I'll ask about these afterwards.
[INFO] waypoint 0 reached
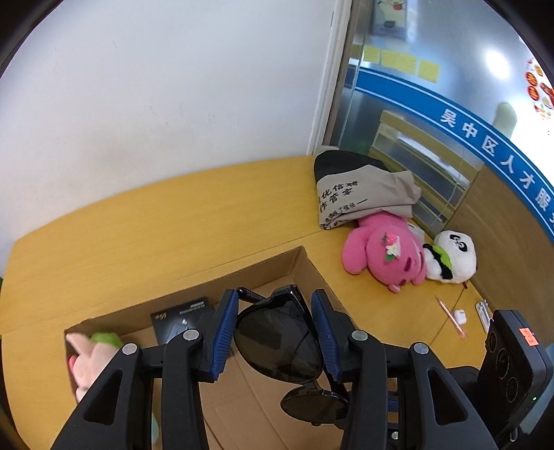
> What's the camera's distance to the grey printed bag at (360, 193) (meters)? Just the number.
0.480
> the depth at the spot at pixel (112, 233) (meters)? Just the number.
0.439
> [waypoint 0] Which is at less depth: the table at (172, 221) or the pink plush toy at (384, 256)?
pink plush toy
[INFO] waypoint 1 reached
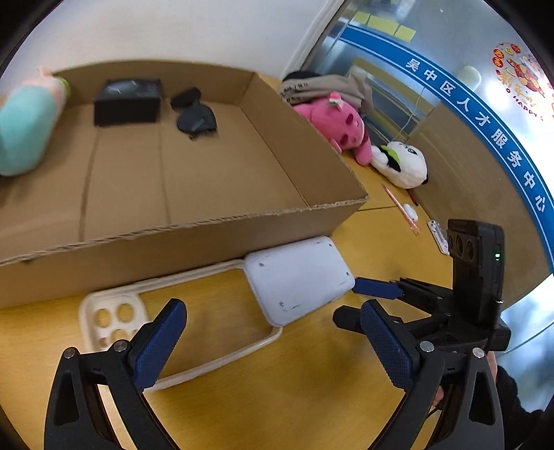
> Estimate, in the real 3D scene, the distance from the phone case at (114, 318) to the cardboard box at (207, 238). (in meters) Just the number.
0.094
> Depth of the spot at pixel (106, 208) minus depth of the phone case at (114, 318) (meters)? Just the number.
0.036
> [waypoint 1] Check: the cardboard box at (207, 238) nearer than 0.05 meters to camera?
no
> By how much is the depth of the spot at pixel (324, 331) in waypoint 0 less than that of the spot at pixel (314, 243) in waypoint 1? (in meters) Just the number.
0.120
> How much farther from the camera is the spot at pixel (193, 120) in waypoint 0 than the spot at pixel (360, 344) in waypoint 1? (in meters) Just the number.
0.351
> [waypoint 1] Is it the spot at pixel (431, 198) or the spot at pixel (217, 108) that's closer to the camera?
spot at pixel (217, 108)
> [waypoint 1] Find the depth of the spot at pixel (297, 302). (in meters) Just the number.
0.165
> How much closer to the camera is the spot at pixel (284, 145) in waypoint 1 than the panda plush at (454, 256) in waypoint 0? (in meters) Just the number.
0.123
